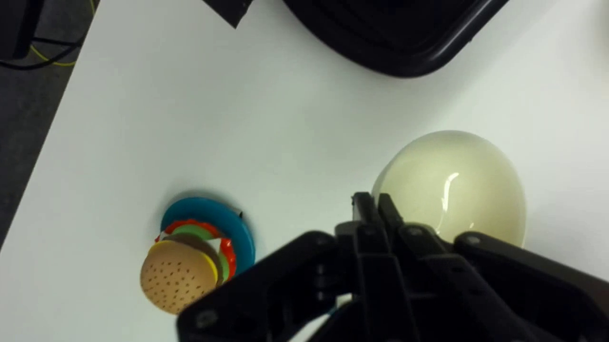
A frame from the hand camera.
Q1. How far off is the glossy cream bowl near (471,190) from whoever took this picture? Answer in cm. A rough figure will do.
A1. 19 cm

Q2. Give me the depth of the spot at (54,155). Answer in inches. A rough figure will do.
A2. 14 in

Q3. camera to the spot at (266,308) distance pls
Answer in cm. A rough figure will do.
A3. 9 cm

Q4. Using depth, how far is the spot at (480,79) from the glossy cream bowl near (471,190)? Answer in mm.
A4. 95 mm

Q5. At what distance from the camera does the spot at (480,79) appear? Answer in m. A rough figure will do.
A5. 0.24 m

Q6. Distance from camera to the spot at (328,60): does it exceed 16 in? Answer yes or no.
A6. no

